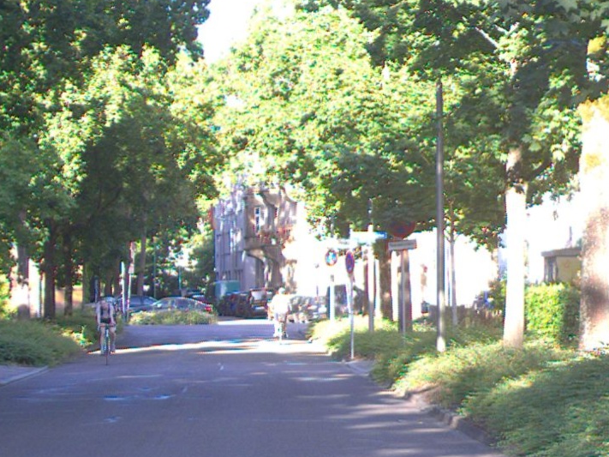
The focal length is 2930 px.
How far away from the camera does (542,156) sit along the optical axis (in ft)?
153

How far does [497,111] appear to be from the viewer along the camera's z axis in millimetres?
46016

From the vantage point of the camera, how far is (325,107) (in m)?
70.9

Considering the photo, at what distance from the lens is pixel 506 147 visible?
50.4 metres

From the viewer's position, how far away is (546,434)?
89.2 ft
